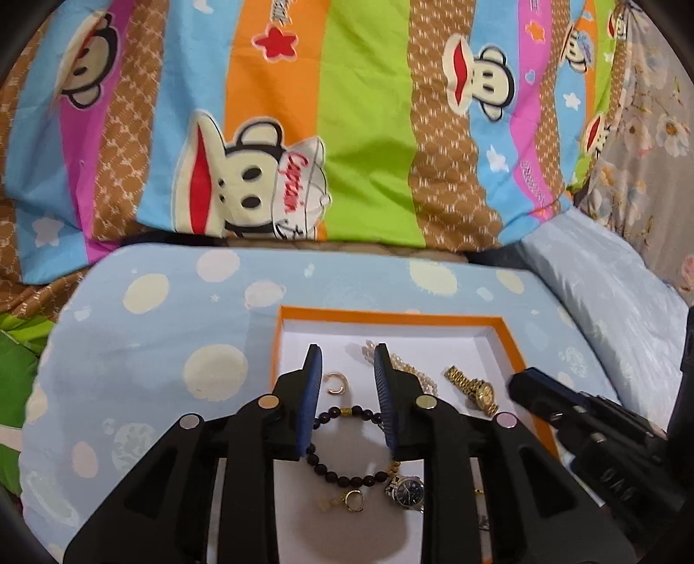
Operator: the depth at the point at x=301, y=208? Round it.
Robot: 14 inches.
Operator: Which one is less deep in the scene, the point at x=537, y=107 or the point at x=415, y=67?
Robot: The point at x=415, y=67.
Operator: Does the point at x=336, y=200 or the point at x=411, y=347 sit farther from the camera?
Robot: The point at x=336, y=200.
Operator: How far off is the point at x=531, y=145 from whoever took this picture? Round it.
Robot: 18 inches.
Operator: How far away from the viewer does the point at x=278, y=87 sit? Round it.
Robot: 11 inches.
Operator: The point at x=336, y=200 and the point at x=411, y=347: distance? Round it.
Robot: 9 inches.
